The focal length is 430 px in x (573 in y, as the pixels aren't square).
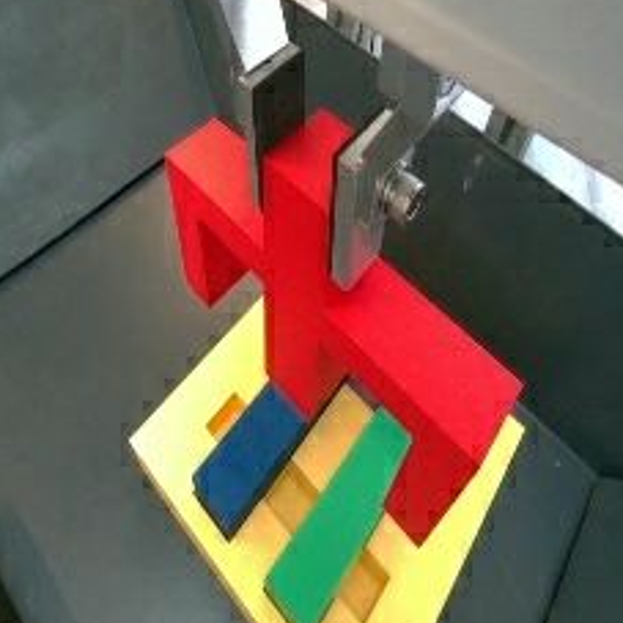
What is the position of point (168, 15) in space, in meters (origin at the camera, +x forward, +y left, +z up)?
(0.536, 0.183, 0.285)

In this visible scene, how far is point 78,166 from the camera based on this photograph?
472 millimetres

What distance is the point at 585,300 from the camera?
367 millimetres

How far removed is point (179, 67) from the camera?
21.44 inches

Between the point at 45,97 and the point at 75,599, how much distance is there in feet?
1.268

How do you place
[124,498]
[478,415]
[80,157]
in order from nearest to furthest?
[478,415]
[124,498]
[80,157]

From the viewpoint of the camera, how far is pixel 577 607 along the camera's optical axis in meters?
0.343

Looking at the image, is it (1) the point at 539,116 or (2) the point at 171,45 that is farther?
(2) the point at 171,45

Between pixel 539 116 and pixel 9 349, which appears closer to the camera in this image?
pixel 539 116

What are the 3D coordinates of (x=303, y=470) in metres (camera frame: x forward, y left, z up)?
(0.330, 0.007, -0.092)

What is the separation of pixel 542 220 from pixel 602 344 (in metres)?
0.093

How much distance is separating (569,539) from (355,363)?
0.340 meters

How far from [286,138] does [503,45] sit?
94mm

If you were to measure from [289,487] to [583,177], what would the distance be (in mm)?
399

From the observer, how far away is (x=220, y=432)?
358 mm

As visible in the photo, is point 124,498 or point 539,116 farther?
point 124,498

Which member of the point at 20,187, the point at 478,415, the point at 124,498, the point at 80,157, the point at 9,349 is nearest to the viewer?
the point at 478,415

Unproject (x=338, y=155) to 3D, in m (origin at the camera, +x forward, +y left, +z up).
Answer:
(0.116, -0.007, 0.032)

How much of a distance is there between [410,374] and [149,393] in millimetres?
317

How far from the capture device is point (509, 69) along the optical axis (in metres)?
0.066

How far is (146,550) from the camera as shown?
0.341m

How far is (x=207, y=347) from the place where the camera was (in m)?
0.429

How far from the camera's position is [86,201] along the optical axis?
477mm
